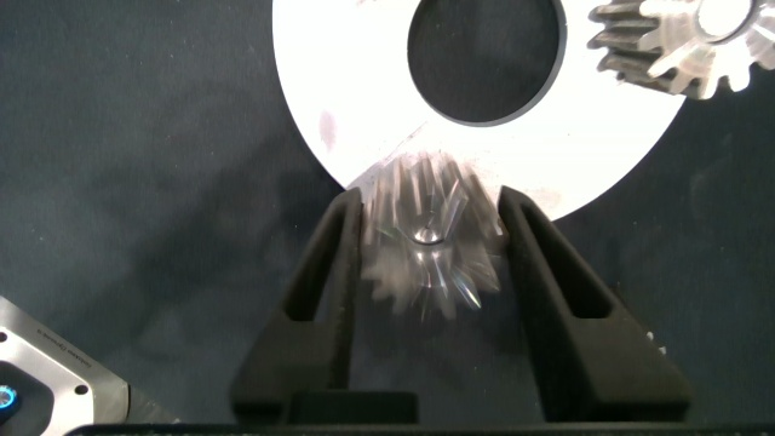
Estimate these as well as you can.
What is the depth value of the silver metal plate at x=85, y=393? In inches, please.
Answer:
10.9 in.
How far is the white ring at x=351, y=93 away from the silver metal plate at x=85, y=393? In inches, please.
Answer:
11.7 in.
